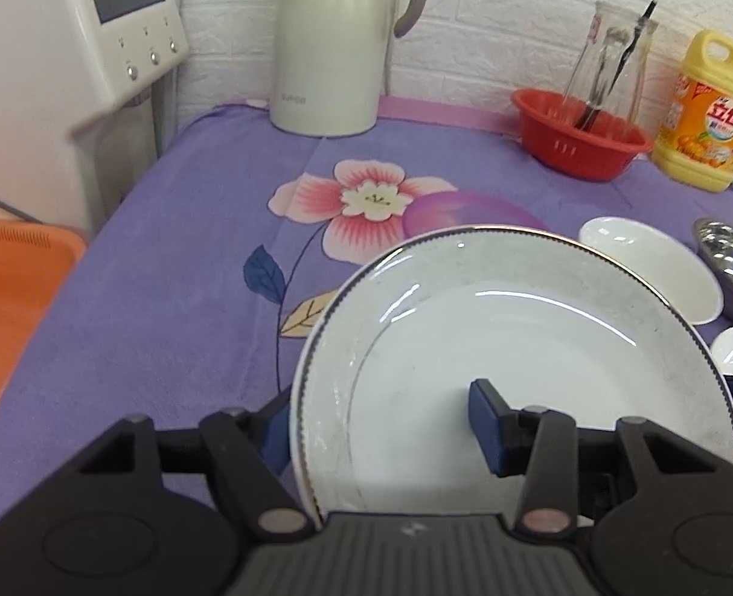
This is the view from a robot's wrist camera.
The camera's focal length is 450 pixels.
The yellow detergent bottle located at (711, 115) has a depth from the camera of 0.44 metres.
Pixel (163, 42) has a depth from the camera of 0.43 metres.
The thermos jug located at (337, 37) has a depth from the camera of 0.40 metres.
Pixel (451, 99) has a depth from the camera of 0.57 metres.
